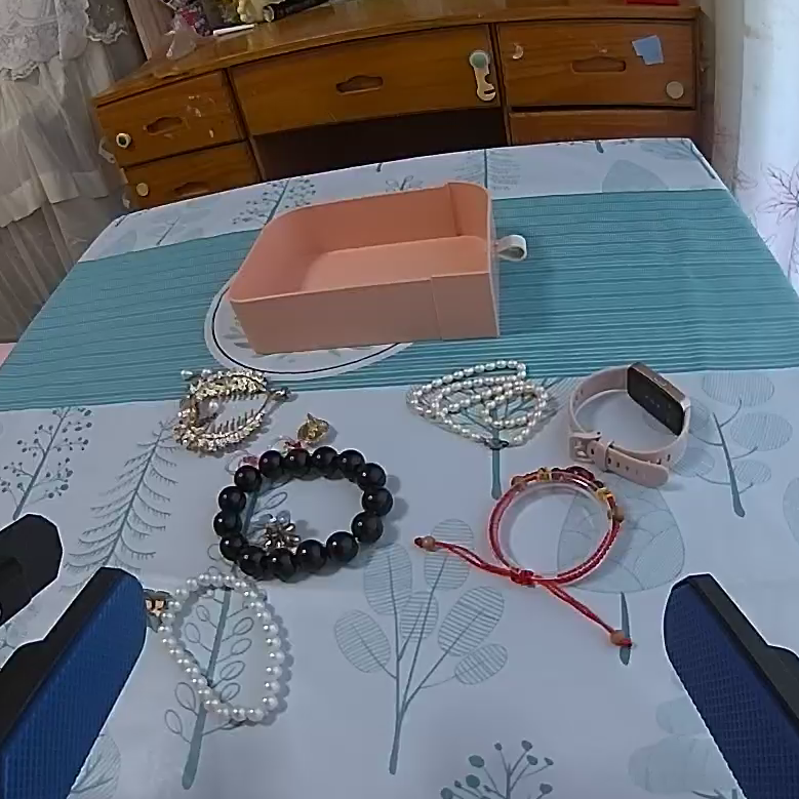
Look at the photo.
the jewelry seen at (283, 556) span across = 9.2 cm
